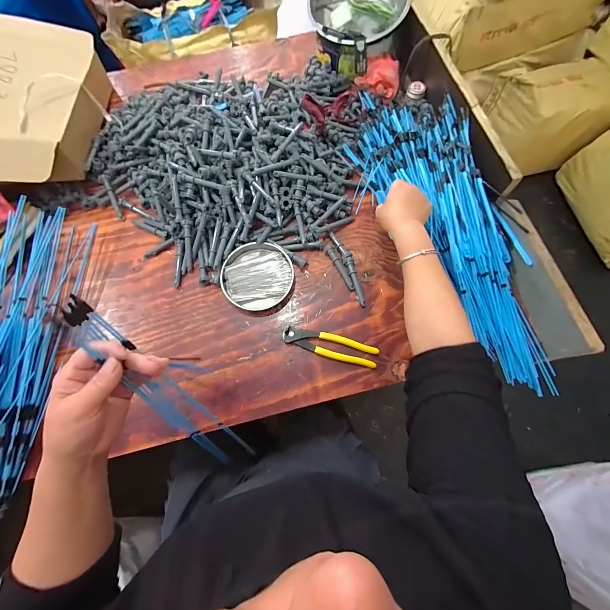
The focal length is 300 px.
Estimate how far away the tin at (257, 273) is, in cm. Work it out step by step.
Opposite edges: (220, 277), (294, 277)
Real size ~ 14.1 cm
Size in the image = 294 - 220 = 74 px
Distance from the camera = focal length * real size / size in the image = 300 * 14.1 / 74 = 57.2 cm
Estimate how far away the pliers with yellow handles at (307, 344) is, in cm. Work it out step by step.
Opposite edges: (282, 334), (375, 362)
Real size ~ 17.2 cm
Size in the image = sqrt((375 - 282)**2 + (362 - 334)**2) = 97 px
Distance from the camera = focal length * real size / size in the image = 300 * 17.2 / 97 = 53.2 cm
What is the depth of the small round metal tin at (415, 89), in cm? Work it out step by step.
Opposite edges: (406, 90), (426, 90)
Real size ~ 4.6 cm
Size in the image = 426 - 406 = 20 px
Distance from the camera = focal length * real size / size in the image = 300 * 4.6 / 20 = 69.0 cm
